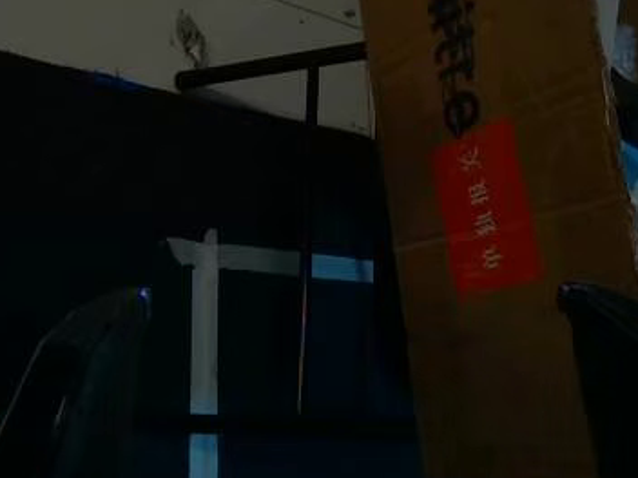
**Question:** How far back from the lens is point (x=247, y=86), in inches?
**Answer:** 38.5 inches

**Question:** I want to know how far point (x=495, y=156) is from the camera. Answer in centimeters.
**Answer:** 44.5 centimeters

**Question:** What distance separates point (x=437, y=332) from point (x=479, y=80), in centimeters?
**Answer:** 16.7 centimeters

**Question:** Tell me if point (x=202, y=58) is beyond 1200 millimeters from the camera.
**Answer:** No

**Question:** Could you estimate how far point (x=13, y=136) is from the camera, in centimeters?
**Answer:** 77.8 centimeters

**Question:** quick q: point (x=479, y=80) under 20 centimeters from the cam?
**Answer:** No

